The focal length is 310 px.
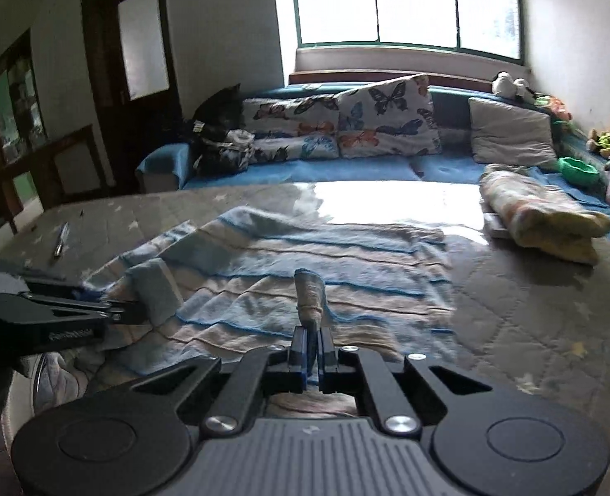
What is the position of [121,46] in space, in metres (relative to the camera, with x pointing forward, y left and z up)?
(1.915, 1.629, 1.808)

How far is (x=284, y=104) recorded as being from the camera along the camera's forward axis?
5.555ft

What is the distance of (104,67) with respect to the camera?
6.283 feet

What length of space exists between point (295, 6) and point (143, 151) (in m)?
1.868

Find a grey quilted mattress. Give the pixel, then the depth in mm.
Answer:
(537,304), 229 mm

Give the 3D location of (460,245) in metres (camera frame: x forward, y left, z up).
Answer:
(0.318, -0.177, 0.004)

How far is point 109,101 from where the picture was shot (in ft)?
6.839

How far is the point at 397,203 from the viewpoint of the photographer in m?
0.413

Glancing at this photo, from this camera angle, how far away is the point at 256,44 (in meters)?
1.680

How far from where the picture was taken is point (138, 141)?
236.5 centimetres

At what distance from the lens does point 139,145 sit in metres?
2.383

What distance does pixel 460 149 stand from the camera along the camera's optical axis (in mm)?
1654

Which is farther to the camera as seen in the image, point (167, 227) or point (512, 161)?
point (512, 161)

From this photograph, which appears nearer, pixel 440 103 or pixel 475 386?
pixel 475 386

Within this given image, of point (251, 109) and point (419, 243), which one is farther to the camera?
point (251, 109)

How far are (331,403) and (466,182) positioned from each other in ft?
4.480

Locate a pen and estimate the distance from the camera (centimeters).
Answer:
[61, 240], 42.1 centimeters

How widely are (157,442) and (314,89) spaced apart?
1.966m

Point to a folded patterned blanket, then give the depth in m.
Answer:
[542, 218], 0.271 m

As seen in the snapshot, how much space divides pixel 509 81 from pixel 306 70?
1.588 metres
